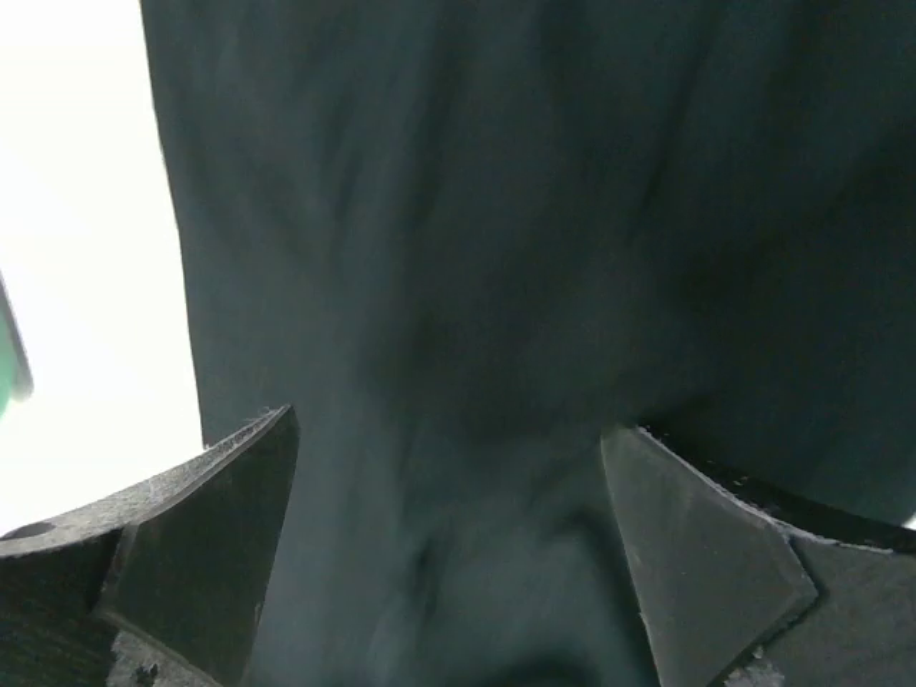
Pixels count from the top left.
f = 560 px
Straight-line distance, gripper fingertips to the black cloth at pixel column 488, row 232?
about 5.1 cm
